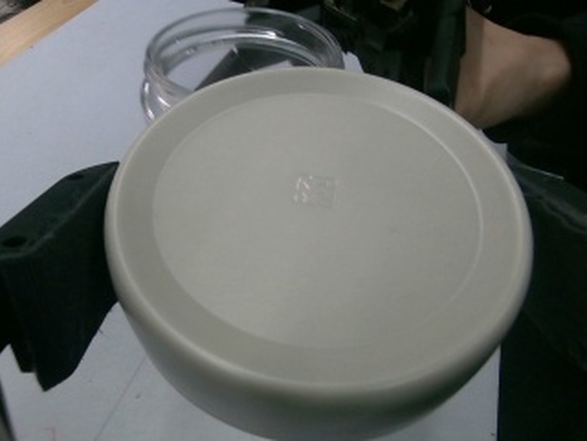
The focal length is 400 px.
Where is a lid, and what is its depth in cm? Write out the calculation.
Position in the image: (318, 234)
Opposite edges: (107, 229), (529, 229)
Size in the image = 529 - 107 = 422 px
Actual size ≈ 7.8 cm
Distance = focal length × actual size / size in the image = 400 × 7.8 / 422 = 7.4 cm
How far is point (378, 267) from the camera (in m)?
0.071
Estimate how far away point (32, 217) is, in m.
0.071
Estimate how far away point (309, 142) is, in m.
0.086
